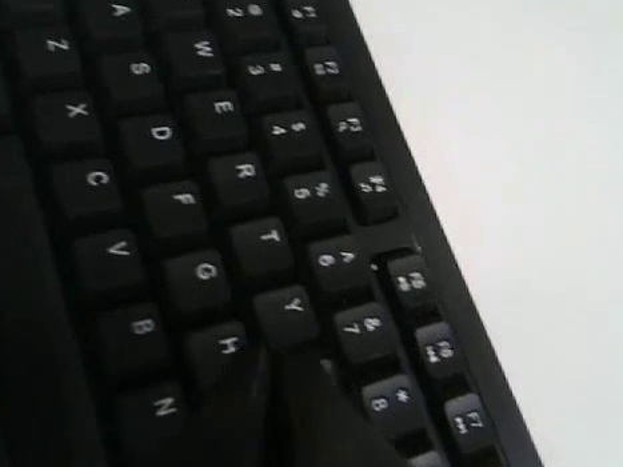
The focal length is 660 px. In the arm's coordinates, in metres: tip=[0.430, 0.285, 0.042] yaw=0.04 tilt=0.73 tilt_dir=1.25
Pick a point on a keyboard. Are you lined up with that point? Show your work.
Keyboard: pixel (131, 167)
Spot straight below the gripper: (223, 432)
Error right in the picture ~ -0.025 m
Error up in the picture ~ 0.064 m
Picture right, in the arm's axes = (cos(yaw), sin(yaw)) = (cos(0.04), sin(0.04)) = (0.999, 0.040)
Picture up, in the arm's axes = (-sin(yaw), cos(yaw)) = (-0.040, 0.999)
Move = error right * picture right + error up * picture up = -0.025 * (0.999, 0.040) + 0.064 * (-0.040, 0.999) = (-0.028, 0.063) m
Goal = tip + move = (0.430, 0.285) + (-0.028, 0.063) = (0.402, 0.348) m
Length of the move = sqrt((-0.028)**2 + 0.063**2) = 0.069 m
Lined up (within 0.02 m)? 0.069 >= 0.02, so no
